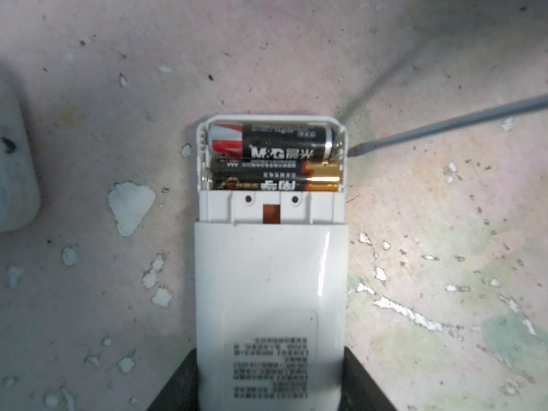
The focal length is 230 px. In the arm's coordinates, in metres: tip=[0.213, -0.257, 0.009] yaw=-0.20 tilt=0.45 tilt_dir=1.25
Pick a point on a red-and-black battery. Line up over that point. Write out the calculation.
Red-and-black battery: at (270, 142)
Going straight down, the gripper lands at: (265, 358)
Error right in the image ≈ 0.001 m
Error up in the image ≈ 0.079 m
Image right, in the arm's axes = (cos(yaw), sin(yaw)) = (cos(-0.20), sin(-0.20)) = (0.980, -0.199)
Image up, in the arm's axes = (-sin(yaw), cos(yaw)) = (0.199, 0.980)
Move = error right × image right + error up × image up = 0.001 × (0.980, -0.199) + 0.079 × (0.199, 0.980) = (0.017, 0.077) m
New position = tip + move = (0.213, -0.257) + (0.017, 0.077) = (0.230, -0.180) m
Length of the move = √(0.017² + 0.077²) = 0.079 m
Lined up already (within 0.02 m)? 0.079 ≥ 0.02, so no
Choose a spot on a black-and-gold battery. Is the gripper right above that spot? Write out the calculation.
Black-and-gold battery: at (274, 178)
Going straight down, the gripper lands at: (265, 358)
Error right in the image ≈ 0.003 m
Error up in the image ≈ 0.067 m
Image right, in the arm's axes = (cos(yaw), sin(yaw)) = (cos(-0.20), sin(-0.20)) = (0.980, -0.199)
Image up, in the arm's axes = (-sin(yaw), cos(yaw)) = (0.199, 0.980)
Move = error right × image right + error up × image up = 0.003 × (0.980, -0.199) + 0.067 × (0.199, 0.980) = (0.016, 0.065) m
New position = tip + move = (0.213, -0.257) + (0.016, 0.065) = (0.229, -0.192) m
Length of the move = √(0.016² + 0.065²) = 0.067 m
Lined up (within 0.02 m)? 0.067 ≥ 0.02, so no
